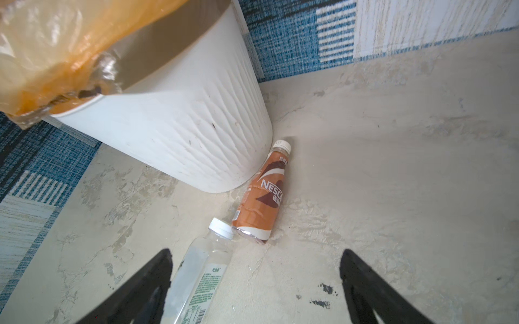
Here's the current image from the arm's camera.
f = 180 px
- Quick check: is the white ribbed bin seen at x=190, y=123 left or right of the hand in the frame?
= left
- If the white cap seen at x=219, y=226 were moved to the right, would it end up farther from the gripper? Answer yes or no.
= No
